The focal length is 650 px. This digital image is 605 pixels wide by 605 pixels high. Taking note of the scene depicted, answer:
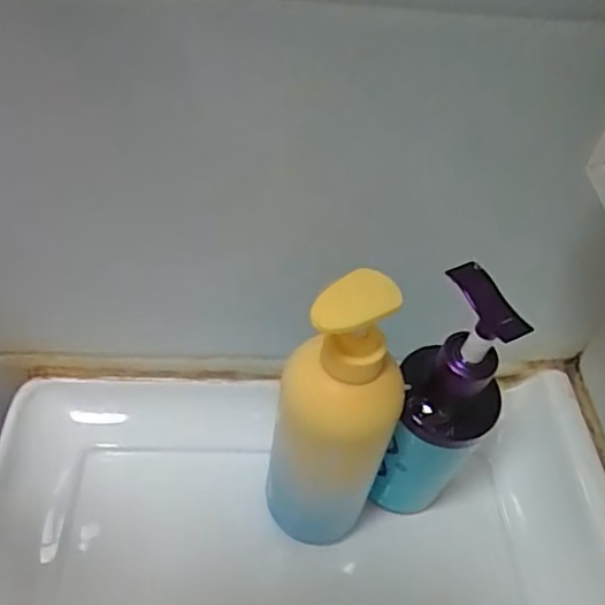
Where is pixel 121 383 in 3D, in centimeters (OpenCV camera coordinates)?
(-15.0, 6.7, 53.6)

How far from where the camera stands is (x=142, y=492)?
520 millimetres

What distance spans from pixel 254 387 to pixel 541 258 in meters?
0.255

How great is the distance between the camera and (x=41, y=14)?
0.323 meters

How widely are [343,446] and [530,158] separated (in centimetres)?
23.7

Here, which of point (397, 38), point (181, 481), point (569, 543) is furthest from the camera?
point (181, 481)

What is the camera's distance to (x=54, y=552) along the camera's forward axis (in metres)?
0.479

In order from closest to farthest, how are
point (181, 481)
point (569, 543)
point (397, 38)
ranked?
point (397, 38)
point (569, 543)
point (181, 481)

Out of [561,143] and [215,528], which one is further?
[215,528]

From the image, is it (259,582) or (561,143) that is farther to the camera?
(259,582)

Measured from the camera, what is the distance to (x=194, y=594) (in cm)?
49.1

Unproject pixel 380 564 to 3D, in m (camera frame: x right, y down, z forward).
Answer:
(0.060, 0.203, 0.502)

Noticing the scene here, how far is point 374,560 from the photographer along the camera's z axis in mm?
504

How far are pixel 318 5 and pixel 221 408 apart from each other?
1.083ft

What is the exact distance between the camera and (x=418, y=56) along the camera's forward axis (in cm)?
37.0

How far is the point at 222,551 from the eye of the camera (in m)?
0.517

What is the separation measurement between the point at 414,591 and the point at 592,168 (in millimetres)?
328

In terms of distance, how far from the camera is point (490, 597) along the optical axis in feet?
1.550

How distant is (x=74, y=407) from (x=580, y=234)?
415mm

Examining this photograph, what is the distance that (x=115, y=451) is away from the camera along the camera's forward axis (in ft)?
1.712

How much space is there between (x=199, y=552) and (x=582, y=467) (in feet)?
1.014

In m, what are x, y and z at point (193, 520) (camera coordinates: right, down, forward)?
(-0.088, 0.176, 0.521)
